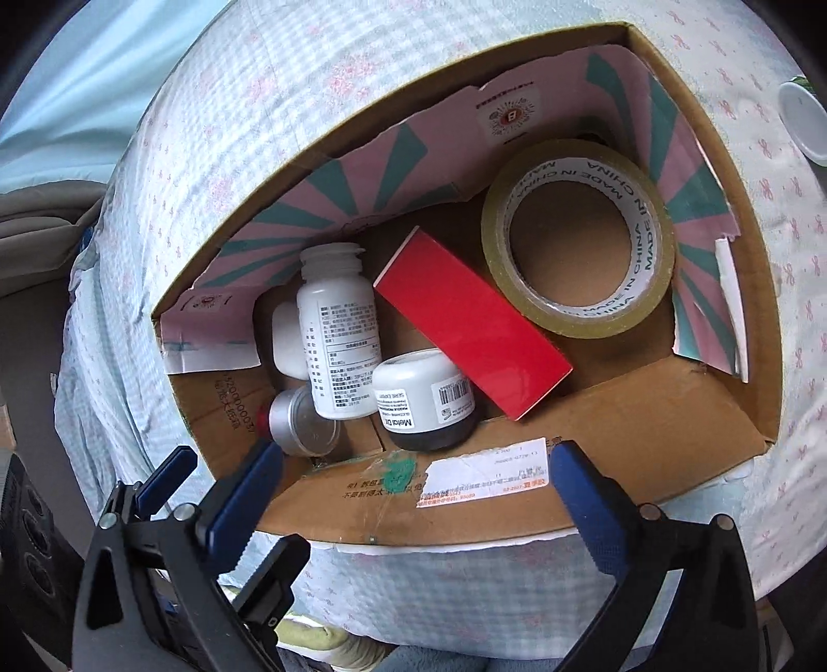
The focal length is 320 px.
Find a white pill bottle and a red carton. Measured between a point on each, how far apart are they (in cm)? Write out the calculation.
White pill bottle: at (339, 336), depth: about 17.0 cm
Red carton: at (471, 326), depth: about 14.5 cm
Offset across the image: about 6.7 cm
Depth offset = 17.0 - 14.5 = 2.5 cm
Total distance = sqrt(offset across the image^2 + depth offset^2) = sqrt(6.7^2 + 2.5^2) = 7.2 cm
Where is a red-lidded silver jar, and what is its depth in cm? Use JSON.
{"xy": [300, 427], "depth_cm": 19.3}
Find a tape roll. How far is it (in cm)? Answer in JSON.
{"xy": [579, 238], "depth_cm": 14.4}
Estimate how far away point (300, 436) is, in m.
0.193
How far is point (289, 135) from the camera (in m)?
0.194
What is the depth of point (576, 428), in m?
0.132
